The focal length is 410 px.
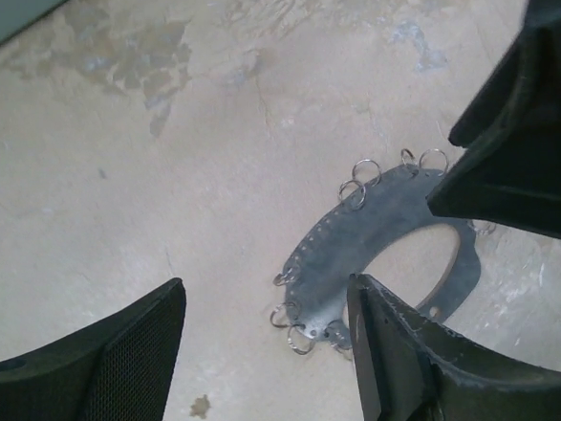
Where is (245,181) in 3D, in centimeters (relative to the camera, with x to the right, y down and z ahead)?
(-2.9, -2.4, 34.4)

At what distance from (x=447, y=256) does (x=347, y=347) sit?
0.11 metres

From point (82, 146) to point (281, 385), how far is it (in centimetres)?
25.7

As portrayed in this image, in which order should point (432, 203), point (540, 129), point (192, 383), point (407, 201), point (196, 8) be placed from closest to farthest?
point (540, 129), point (432, 203), point (192, 383), point (407, 201), point (196, 8)

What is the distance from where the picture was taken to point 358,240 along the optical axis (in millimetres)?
326

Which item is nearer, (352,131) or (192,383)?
(192,383)

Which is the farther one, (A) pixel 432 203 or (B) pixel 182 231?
(B) pixel 182 231

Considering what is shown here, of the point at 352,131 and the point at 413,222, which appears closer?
the point at 413,222

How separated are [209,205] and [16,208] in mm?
163

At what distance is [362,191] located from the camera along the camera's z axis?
1.094 feet

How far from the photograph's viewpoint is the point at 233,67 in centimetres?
37.0

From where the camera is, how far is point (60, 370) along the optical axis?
0.07 m

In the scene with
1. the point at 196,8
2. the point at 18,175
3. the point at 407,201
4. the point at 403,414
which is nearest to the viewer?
the point at 403,414

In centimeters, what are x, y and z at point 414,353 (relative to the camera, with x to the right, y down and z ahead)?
(2.7, 2.9, 8.2)

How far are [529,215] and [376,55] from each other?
236 mm

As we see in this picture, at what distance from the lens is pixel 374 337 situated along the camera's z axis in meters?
0.11

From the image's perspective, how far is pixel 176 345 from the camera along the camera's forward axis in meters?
0.13

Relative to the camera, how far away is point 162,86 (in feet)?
1.21

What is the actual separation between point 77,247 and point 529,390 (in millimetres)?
353

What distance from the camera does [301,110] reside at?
35.6 centimetres

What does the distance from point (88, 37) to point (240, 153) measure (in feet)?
0.61

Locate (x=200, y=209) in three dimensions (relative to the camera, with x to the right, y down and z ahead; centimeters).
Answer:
(-6.5, -0.1, 34.0)

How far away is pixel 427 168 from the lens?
336mm
